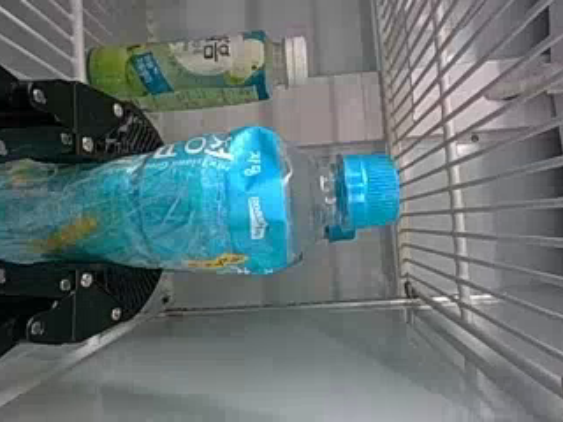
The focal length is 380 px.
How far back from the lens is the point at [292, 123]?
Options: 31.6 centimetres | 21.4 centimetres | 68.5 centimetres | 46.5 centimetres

46.5 centimetres

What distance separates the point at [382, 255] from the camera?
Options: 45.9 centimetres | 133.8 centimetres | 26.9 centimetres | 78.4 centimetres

45.9 centimetres

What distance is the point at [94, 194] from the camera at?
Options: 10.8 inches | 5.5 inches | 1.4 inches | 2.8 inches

5.5 inches

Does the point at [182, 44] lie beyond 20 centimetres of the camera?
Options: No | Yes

Yes

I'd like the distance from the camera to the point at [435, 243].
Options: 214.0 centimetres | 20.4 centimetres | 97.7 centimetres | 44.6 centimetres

44.6 centimetres

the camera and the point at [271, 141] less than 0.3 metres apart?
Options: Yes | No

Yes

